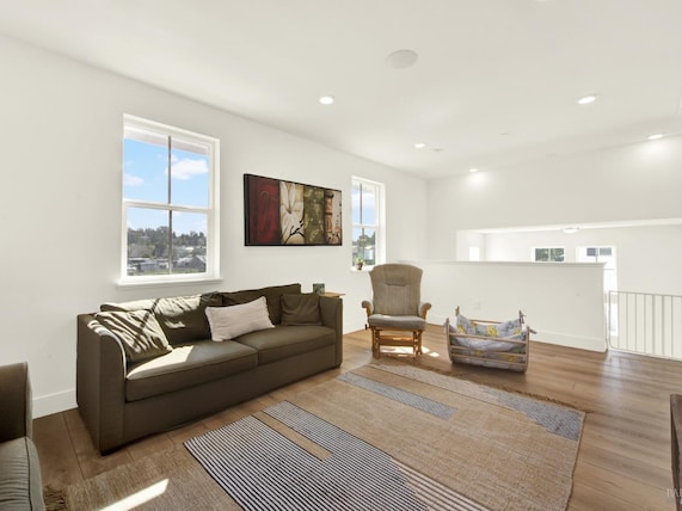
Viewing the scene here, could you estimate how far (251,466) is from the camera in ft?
5.94

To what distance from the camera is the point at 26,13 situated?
1.94 metres

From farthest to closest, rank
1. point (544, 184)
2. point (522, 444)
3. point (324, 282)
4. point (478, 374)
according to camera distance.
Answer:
1. point (544, 184)
2. point (324, 282)
3. point (478, 374)
4. point (522, 444)

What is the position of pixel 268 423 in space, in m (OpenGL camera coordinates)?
(-0.52, -1.19, -2.26)

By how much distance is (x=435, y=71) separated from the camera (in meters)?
2.71

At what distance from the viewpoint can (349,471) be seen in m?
1.79

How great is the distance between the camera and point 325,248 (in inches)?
178

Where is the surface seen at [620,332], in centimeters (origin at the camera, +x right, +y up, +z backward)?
(573, -159, -688)

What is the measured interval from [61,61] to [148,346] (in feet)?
7.50

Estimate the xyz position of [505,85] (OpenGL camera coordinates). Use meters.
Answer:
(1.48, 1.54, -2.96)

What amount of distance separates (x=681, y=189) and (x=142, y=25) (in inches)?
241

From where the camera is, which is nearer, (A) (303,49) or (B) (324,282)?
(A) (303,49)

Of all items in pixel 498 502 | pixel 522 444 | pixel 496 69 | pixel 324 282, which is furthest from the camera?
pixel 324 282

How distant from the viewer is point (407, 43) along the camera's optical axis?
92.3 inches

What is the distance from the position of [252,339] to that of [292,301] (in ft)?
2.51

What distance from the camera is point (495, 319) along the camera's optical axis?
5.08 metres

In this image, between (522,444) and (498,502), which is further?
(522,444)

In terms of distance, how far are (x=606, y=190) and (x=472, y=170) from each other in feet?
6.33

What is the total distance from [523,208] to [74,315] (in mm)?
6164

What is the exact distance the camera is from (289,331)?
119 inches

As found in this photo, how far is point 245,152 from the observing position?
3537 mm

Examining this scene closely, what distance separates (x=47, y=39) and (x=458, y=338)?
14.2 ft

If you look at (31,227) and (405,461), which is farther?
(31,227)
